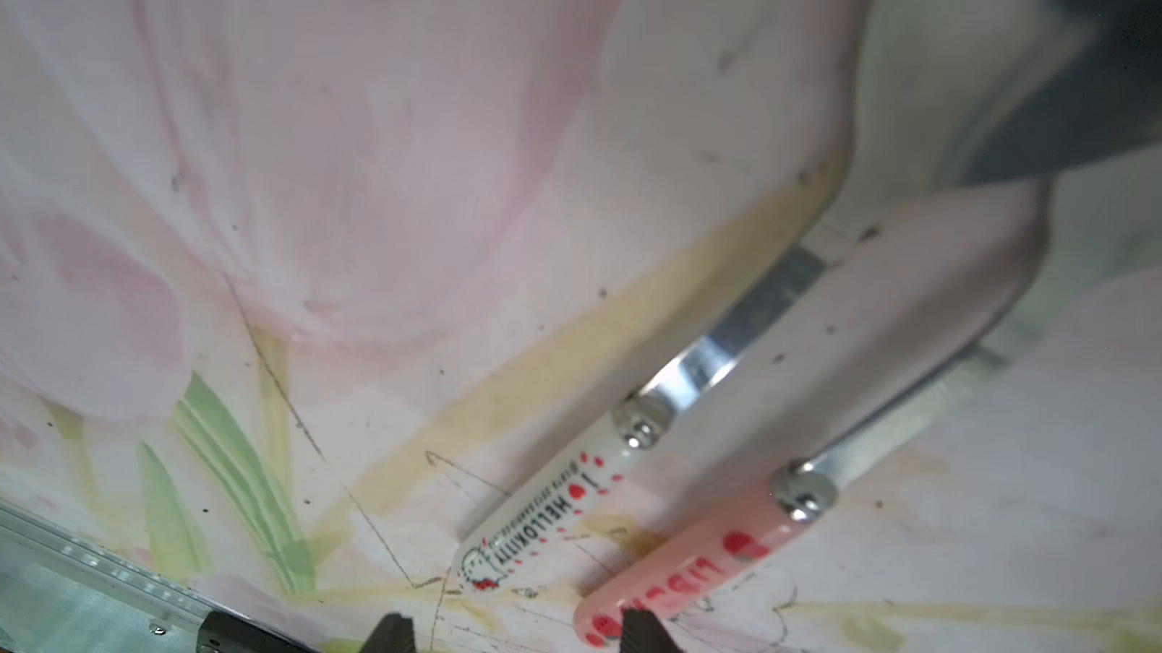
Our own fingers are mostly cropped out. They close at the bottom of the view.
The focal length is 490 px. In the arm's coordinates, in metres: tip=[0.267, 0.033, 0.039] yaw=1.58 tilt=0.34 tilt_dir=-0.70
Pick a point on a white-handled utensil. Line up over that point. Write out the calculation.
White-handled utensil: at (539, 537)
Where the gripper would land: (538, 549)
Error right in the picture ≈ 0.000 m
Error up in the picture ≈ 0.005 m
Picture right, in the arm's axes = (cos(yaw), sin(yaw)) = (cos(1.58), sin(1.58)) = (-0.009, 1.000)
Picture up, in the arm's axes = (-sin(yaw), cos(yaw)) = (-1.000, -0.009)
Move = error right × picture right + error up × picture up = 0.000 × (-0.009, 1.000) + 0.005 × (-1.000, -0.009) = (-0.005, 0.000) m
Target = tip + move = (0.267, 0.033) + (-0.005, 0.000) = (0.262, 0.033) m
Length of the move = √((-0.005)² + 0.000²) = 0.005 m
Already lined up (within 0.02 m)? 0.005 < 0.02, so yes
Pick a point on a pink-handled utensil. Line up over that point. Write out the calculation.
Pink-handled utensil: at (695, 573)
Where the gripper would land: (538, 549)
Error right in the picture ≈ 0.032 m
Error up in the picture ≈ 0.007 m, ignoring height (the point only appears below the landing spot because of the viewpoint)
Picture right, in the arm's axes = (cos(yaw), sin(yaw)) = (cos(1.58), sin(1.58)) = (-0.009, 1.000)
Picture up, in the arm's axes = (-sin(yaw), cos(yaw)) = (-1.000, -0.009)
Move = error right × picture right + error up × picture up = 0.032 × (-0.009, 1.000) + 0.007 × (-1.000, -0.009) = (-0.007, 0.032) m
Target = tip + move = (0.267, 0.033) + (-0.007, 0.032) = (0.260, 0.065) m
Length of the move = √((-0.007)² + 0.032²) = 0.033 m
Already lined up (within 0.02 m)? 0.033 ≥ 0.02, so no
